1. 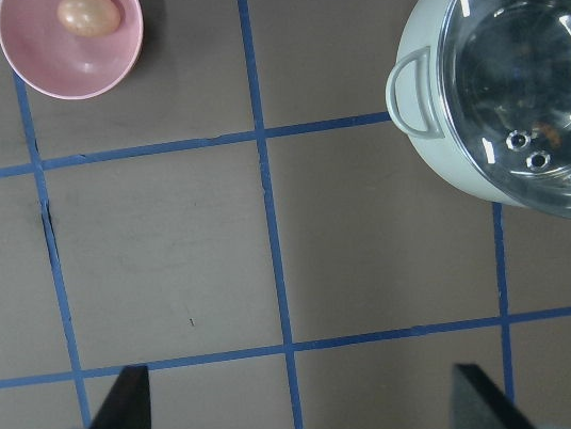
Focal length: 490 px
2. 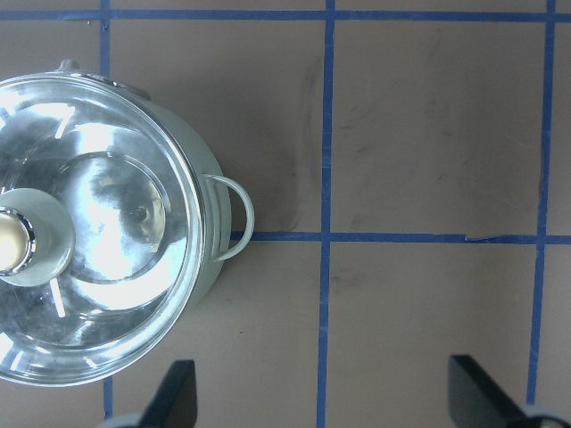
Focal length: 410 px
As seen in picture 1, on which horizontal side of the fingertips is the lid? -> right
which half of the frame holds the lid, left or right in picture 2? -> left
